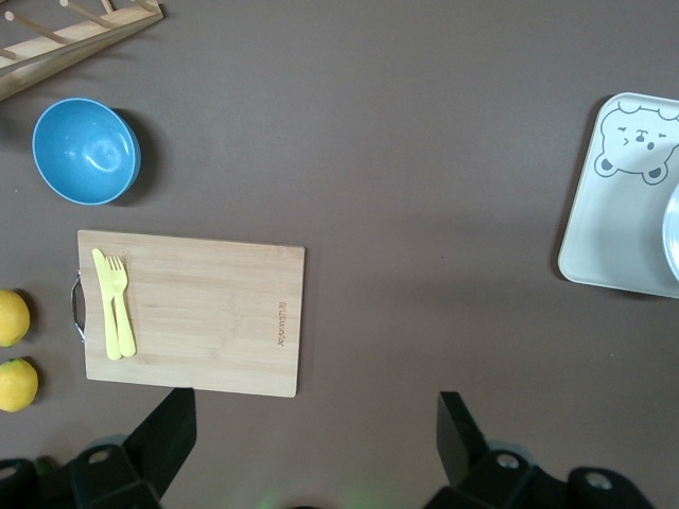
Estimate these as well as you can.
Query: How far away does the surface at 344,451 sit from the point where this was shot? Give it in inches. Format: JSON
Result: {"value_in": 26.5}
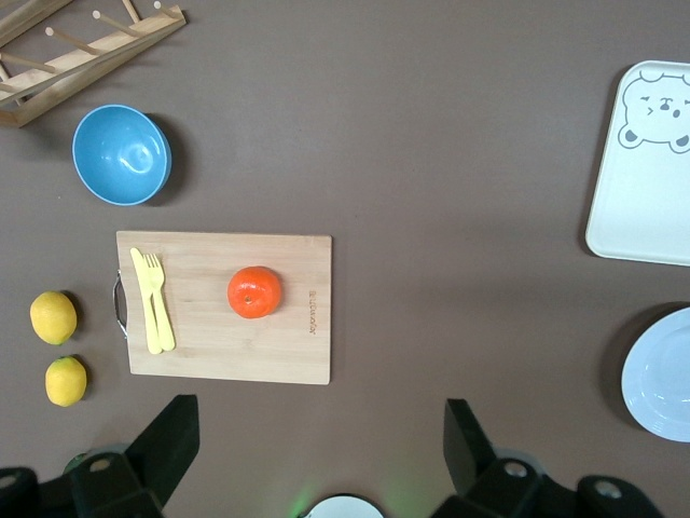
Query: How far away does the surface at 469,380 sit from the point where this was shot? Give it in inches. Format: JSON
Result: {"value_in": 26.2}
